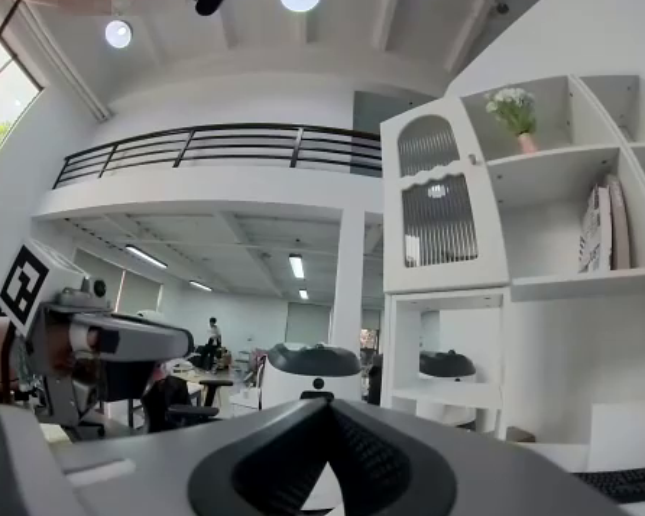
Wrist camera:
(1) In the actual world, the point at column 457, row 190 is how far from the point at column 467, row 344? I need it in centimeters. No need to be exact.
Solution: 125cm
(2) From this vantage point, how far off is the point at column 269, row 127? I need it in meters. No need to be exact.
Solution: 2.64m
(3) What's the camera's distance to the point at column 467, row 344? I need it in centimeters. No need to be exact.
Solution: 125cm
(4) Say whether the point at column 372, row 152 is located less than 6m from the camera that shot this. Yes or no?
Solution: Yes
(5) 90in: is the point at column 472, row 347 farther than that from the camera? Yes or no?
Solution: No
